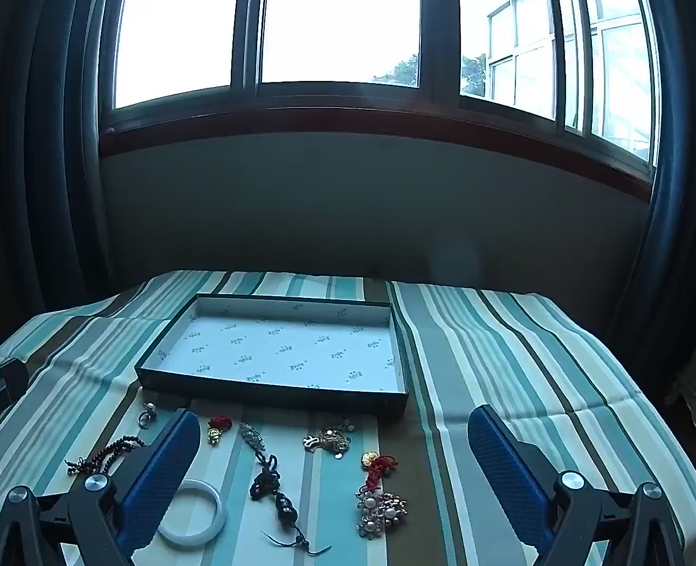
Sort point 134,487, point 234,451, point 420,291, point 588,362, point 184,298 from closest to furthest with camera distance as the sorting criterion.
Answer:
point 134,487, point 234,451, point 588,362, point 184,298, point 420,291

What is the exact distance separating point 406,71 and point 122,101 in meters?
0.97

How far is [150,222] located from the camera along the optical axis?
910 millimetres

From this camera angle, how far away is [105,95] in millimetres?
794

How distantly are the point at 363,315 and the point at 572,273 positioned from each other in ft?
2.99

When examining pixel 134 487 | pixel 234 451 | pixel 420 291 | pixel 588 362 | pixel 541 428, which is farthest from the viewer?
pixel 420 291

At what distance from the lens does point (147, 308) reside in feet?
1.87

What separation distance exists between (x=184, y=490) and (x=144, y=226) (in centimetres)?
92.7

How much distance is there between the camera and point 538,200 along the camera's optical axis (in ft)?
2.93

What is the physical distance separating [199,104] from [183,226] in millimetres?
396

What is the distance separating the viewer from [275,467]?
27.5cm

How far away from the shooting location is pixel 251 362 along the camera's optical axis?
42.2 cm

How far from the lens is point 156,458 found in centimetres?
7.1

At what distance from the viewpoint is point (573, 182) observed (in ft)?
2.83

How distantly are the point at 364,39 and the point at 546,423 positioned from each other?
3.601ft

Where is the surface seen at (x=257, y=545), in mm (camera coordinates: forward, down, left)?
(199, 211, 72)

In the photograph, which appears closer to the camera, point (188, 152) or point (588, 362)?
point (588, 362)

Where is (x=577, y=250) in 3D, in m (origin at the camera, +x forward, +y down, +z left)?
(0.955, -0.137, -0.805)

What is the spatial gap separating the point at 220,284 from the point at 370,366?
1.362ft

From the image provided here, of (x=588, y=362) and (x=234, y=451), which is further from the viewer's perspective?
(x=588, y=362)

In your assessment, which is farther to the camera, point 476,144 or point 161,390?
point 476,144

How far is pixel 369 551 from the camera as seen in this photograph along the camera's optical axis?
0.661 feet

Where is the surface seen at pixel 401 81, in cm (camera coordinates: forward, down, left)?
(90.7, -64.7, -17.4)
